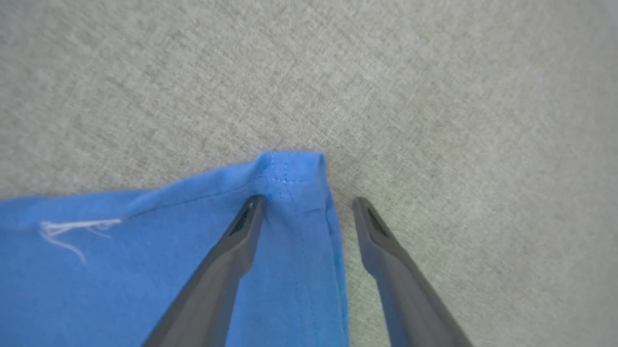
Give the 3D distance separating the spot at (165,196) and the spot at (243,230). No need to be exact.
0.04 meters.
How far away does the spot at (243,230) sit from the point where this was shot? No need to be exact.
0.09 meters.
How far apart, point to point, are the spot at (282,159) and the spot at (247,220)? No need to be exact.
0.03 meters.
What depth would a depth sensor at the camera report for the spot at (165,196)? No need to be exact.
0.10 meters.
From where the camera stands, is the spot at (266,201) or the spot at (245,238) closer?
The spot at (245,238).
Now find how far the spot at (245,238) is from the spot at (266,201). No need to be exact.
0.03 meters.
